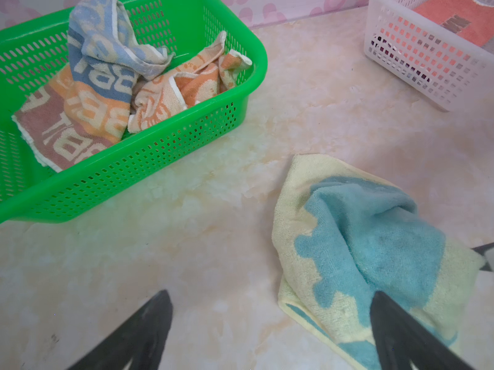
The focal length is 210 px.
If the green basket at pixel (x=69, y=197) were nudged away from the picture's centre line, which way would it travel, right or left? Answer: Left
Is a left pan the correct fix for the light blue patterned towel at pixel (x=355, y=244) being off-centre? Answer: No
